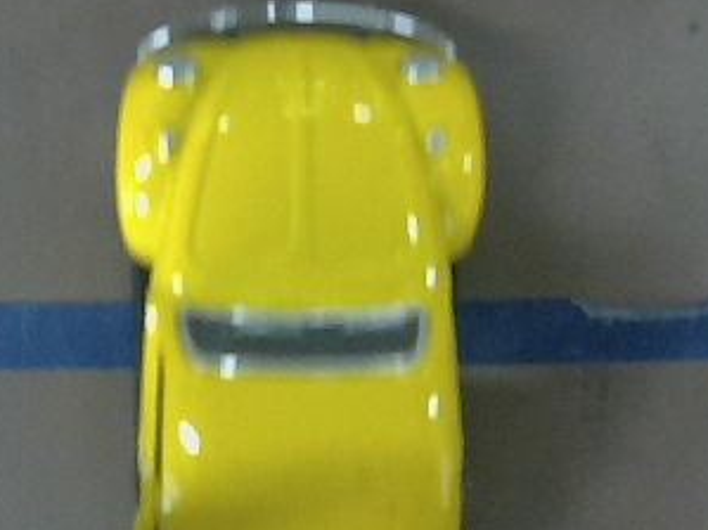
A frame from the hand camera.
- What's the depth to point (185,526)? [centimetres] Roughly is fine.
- 14 cm.
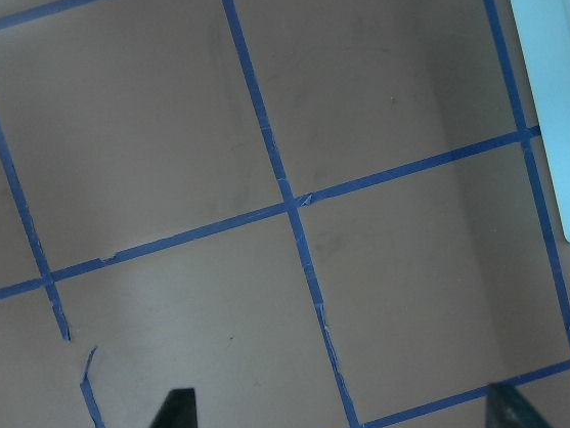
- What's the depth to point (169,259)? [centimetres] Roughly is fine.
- 46 cm.
